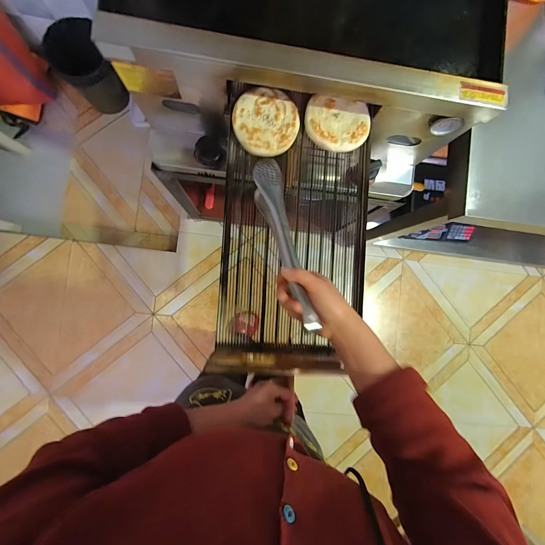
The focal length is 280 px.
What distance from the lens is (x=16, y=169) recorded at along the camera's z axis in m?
1.273

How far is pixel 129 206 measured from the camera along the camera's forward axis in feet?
4.442

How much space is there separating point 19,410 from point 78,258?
64.6 centimetres

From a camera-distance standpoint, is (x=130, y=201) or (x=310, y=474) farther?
(x=130, y=201)

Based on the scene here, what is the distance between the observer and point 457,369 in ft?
4.588

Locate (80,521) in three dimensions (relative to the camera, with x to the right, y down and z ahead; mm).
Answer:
(-128, 166, 186)

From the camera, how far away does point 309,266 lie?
1.769ft

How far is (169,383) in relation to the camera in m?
1.190

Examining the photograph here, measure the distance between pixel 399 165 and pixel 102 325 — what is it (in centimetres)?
127.8

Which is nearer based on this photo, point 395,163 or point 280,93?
point 280,93

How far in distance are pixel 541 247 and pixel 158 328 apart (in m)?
1.865

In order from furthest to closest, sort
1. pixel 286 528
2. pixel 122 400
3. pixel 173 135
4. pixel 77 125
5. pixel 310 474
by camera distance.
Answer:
pixel 77 125 → pixel 122 400 → pixel 173 135 → pixel 310 474 → pixel 286 528

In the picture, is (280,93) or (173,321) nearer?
(280,93)

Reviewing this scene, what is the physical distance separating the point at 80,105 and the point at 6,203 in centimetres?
58.3

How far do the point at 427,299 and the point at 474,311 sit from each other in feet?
0.776

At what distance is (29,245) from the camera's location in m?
1.171

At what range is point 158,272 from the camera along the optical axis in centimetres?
125.5

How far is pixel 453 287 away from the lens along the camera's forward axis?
134.7cm

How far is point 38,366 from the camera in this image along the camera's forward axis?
115.3cm

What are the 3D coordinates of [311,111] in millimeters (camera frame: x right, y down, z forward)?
(72, -300, 520)

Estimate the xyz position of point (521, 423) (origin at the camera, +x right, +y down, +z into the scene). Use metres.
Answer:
(1.224, 0.742, 1.370)

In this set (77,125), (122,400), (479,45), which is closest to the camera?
(479,45)

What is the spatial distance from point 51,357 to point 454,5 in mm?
1639
